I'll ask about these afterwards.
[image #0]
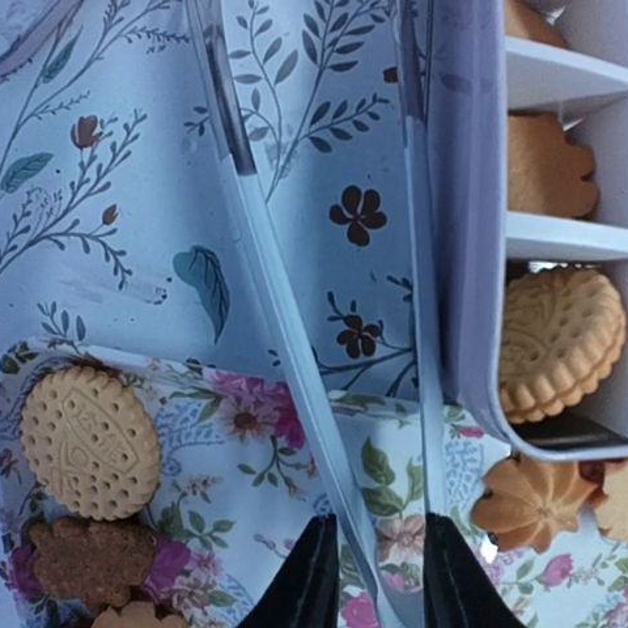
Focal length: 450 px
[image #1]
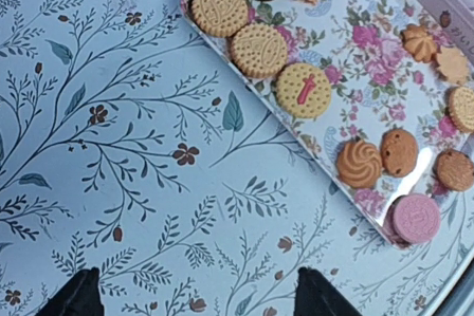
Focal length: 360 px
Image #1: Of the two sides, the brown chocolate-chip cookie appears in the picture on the right.
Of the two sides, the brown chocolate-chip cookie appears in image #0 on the left.
